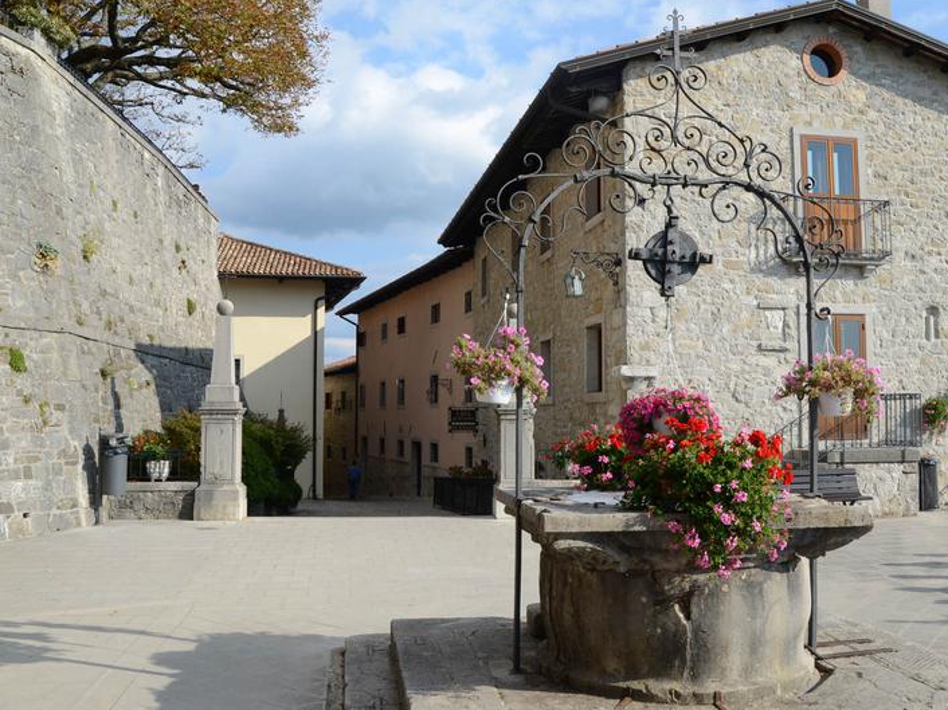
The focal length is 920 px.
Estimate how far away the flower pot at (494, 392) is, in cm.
610.2
